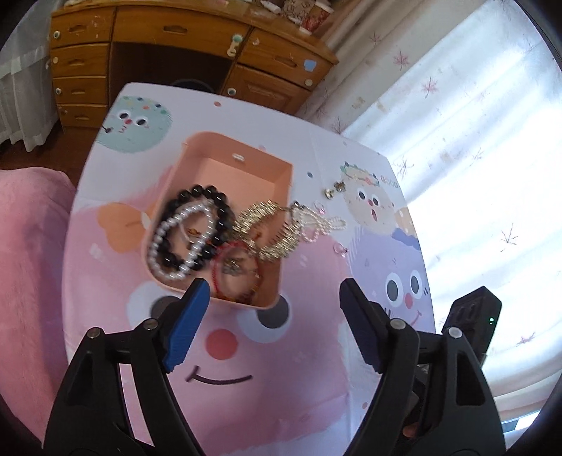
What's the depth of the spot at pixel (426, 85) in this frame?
I'd estimate 39.1 centimetres.
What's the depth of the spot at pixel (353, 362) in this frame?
I'd estimate 25.4 centimetres.
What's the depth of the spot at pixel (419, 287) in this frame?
I'd estimate 40.9 centimetres.
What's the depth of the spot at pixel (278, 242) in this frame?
I'd estimate 21.8 centimetres.
